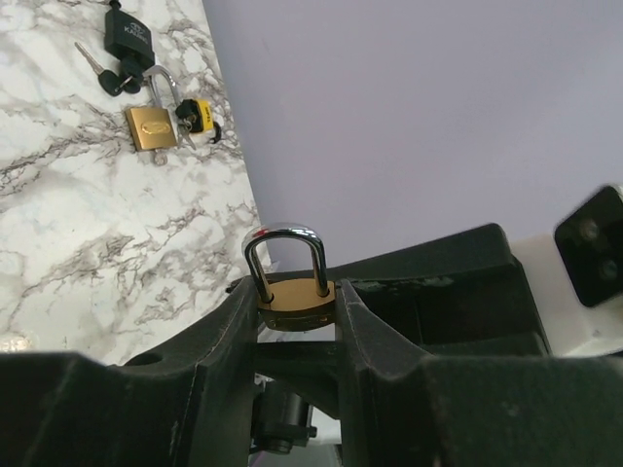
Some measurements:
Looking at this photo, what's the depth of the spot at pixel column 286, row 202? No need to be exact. About 75 cm.
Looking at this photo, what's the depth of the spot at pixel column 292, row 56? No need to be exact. About 67 cm.
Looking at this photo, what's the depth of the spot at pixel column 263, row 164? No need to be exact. About 74 cm.
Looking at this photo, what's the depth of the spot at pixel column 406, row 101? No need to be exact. About 63 cm.
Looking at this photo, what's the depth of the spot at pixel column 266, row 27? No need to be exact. About 67 cm.
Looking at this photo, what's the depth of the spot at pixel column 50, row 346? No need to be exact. About 35 cm.
